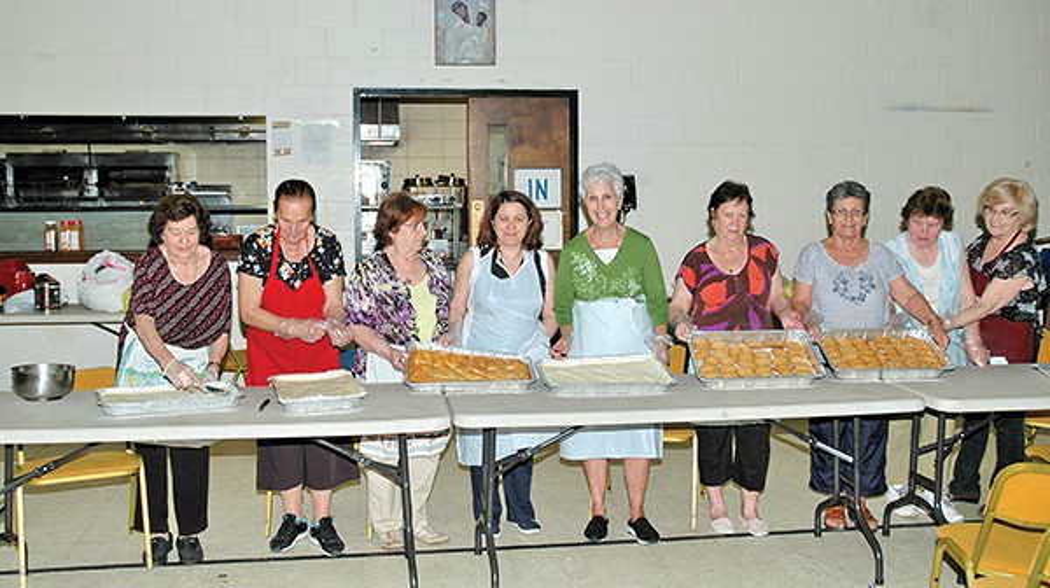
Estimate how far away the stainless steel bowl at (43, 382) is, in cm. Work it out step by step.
Edges: (10, 380), (75, 380)
Physical size ≈ 21.0 cm
Size in pixels = 75 − 10 = 65 px
Focal length ≈ 1070 px
Depth = focal length × physical size ÷ size in pixels = 1070 × 21.0 ÷ 65 = 345.7 cm
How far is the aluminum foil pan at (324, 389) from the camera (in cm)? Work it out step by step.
Edges: (275, 398), (366, 389)
Physical size ≈ 29.3 cm
Size in pixels = √((366 − 275)² + (398 − 389)²) = 91 px
Depth = focal length × physical size ÷ size in pixels = 1070 × 29.3 ÷ 91 = 344.5 cm
